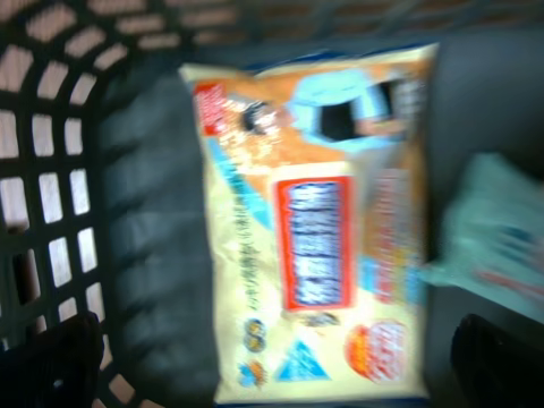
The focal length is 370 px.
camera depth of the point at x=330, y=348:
22.0 centimeters
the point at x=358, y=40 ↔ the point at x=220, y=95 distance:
8.4 centimeters
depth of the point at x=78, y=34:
17.3 centimeters
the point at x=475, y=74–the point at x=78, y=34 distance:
21.2 centimeters
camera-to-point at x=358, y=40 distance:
20.5 centimeters
